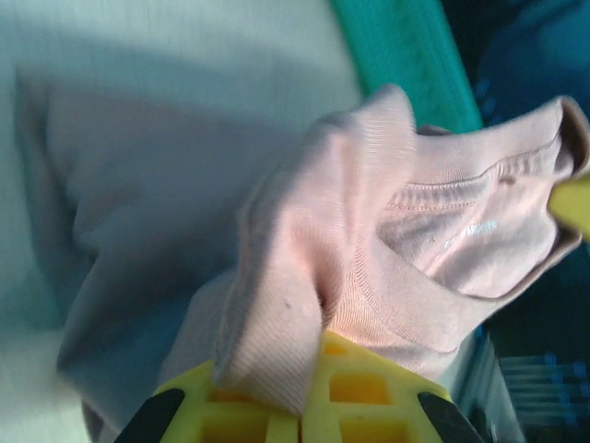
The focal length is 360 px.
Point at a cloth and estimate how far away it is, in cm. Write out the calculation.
Location: (115, 177)
Edge pixels: (39, 260), (544, 269)
Apparent size = √((544 − 39)² + (269 − 260)²) = 505 px
Real size ≈ 24.6 cm
Depth = focal length × real size ÷ apparent size = 360 × 24.6 ÷ 505 = 17.5 cm
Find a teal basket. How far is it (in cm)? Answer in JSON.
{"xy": [400, 41], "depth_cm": 46.7}
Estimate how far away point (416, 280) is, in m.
0.124
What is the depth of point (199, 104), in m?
0.254
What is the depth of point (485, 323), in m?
0.712
